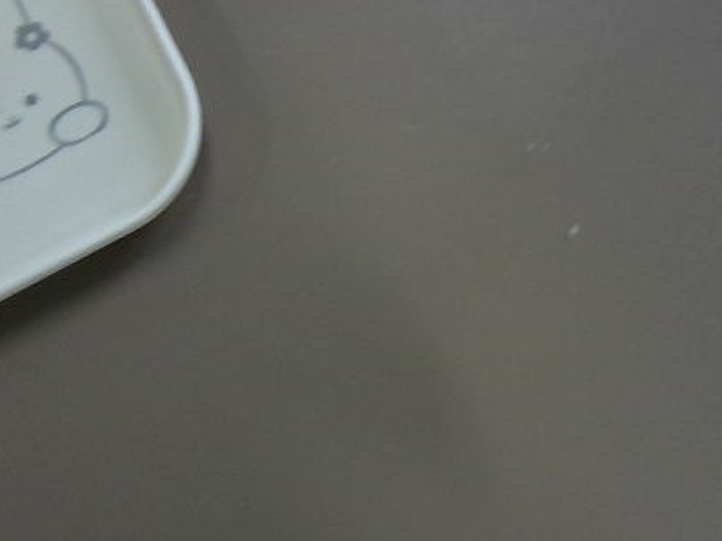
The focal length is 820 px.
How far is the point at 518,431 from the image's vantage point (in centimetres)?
24.2

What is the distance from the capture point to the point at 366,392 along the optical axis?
0.815 ft

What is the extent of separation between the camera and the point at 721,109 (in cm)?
24.5

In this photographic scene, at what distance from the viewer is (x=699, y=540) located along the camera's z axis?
0.768 feet

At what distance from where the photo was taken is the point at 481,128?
252mm

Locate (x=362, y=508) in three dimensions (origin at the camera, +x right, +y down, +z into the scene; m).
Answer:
(0.001, 0.069, 0.246)

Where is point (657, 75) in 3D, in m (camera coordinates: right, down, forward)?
(0.093, -0.061, 0.248)

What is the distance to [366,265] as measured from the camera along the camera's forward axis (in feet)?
0.83

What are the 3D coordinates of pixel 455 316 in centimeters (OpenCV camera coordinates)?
(2.8, 1.4, 24.7)

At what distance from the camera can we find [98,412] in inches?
10.14

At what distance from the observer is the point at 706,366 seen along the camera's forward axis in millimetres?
238

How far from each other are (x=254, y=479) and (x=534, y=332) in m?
0.09

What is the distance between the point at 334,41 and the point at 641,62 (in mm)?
97

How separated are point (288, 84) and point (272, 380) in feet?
0.30

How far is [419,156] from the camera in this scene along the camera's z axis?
0.831 feet

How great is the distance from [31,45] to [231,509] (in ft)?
0.51

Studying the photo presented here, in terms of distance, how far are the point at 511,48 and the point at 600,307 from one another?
0.09m

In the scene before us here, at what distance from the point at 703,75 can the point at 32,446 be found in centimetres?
23.5
